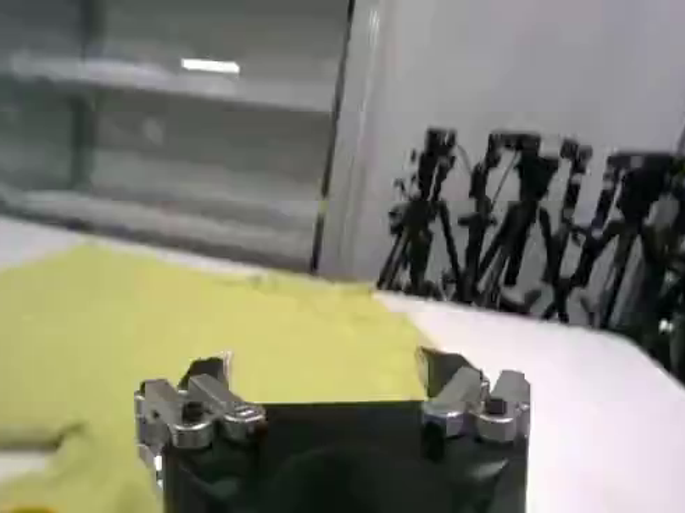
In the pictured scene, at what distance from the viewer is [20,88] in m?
1.271

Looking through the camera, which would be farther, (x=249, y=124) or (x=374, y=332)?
(x=249, y=124)

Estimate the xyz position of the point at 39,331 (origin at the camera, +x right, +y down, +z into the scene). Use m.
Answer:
(-0.257, 0.063, 0.375)

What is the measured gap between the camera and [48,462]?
247 millimetres

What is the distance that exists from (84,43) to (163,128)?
0.308 metres

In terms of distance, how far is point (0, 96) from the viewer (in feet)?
3.995

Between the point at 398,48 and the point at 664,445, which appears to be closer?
the point at 664,445

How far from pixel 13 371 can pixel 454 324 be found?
42.8 centimetres

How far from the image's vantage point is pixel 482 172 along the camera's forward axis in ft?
4.011

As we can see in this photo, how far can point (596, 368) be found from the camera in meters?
0.482

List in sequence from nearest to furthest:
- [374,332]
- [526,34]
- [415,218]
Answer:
[374,332]
[415,218]
[526,34]

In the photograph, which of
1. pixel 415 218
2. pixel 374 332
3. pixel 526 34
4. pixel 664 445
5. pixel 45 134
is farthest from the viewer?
pixel 526 34

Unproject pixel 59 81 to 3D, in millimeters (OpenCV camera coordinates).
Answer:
(-818, -505, 1290)

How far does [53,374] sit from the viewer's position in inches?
12.61

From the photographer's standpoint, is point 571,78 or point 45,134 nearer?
point 45,134

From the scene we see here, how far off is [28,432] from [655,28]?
1.866 m

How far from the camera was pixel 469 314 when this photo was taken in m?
0.578

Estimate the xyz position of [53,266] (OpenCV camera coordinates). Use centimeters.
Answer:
(-33.4, 1.2, 51.4)

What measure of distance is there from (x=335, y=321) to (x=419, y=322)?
100 millimetres

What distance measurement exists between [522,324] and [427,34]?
127.3 cm

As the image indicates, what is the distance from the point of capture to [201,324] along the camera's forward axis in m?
0.438

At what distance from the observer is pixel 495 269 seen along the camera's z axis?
1296mm

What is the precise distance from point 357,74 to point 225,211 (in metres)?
0.526
